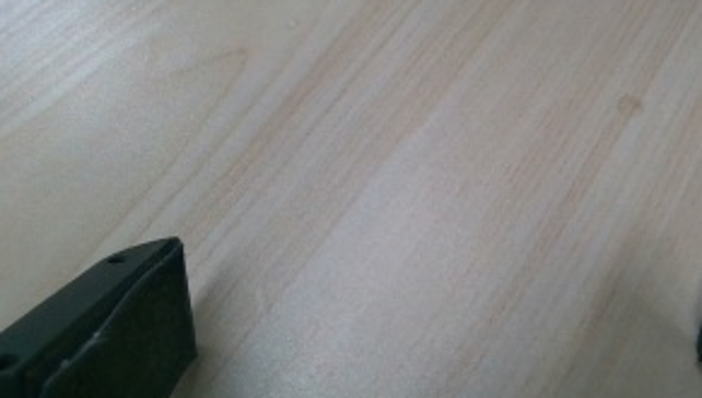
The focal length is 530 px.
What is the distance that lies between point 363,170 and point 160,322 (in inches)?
2.22

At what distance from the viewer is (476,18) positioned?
13.7 cm

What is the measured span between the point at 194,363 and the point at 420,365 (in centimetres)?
4.3

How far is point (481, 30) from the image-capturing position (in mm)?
135

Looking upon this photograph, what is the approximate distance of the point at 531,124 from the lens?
0.393ft

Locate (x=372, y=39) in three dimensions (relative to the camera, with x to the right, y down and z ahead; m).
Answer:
(0.006, -0.041, 0.136)

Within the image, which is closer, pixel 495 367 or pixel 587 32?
pixel 495 367

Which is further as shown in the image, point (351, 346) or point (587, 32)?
point (587, 32)

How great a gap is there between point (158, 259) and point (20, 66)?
0.093 meters

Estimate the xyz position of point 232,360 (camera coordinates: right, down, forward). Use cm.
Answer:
(-2.2, 3.0, 9.9)

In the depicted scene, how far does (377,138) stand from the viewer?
0.121 metres

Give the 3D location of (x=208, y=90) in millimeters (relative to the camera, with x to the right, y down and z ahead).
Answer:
(-34, -26, 131)

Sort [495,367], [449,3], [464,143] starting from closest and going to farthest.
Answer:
[495,367] → [464,143] → [449,3]

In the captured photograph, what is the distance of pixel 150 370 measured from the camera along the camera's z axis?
73 mm

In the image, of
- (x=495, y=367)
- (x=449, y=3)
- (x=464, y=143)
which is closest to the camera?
(x=495, y=367)

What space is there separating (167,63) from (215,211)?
45 millimetres

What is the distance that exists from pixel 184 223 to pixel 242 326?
1.06 inches

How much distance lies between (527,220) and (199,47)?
0.302 ft

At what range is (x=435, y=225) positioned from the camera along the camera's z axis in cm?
10.9

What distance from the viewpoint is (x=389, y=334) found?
0.323 feet

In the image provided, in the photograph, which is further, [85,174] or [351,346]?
[85,174]

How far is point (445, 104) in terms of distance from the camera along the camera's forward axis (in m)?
0.124

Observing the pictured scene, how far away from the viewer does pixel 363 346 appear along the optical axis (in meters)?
0.098
